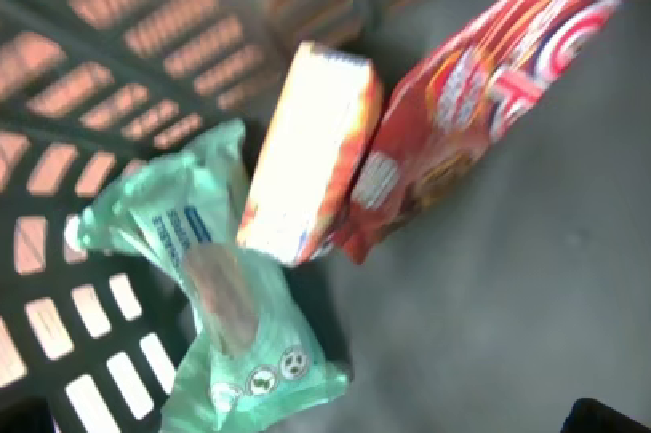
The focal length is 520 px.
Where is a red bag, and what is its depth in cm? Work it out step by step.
Location: (474, 85)
Endpoints: (442, 45), (515, 118)
Size in pixels = √((515 − 442)² + (118 − 45)²) = 103 px
Physical size ≈ 4.0 cm
Depth = focal length × physical size / size in pixels = 520 × 4.0 / 103 = 20.2 cm
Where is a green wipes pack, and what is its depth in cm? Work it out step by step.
Location: (258, 376)
Endpoints: (148, 165), (263, 428)
Size in pixels = √((263 − 148)² + (428 − 165)²) = 287 px
Physical size ≈ 11.7 cm
Depth = focal length × physical size / size in pixels = 520 × 11.7 / 287 = 21.2 cm
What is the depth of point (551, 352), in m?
0.22
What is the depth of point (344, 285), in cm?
23.4
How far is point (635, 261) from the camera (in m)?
0.21
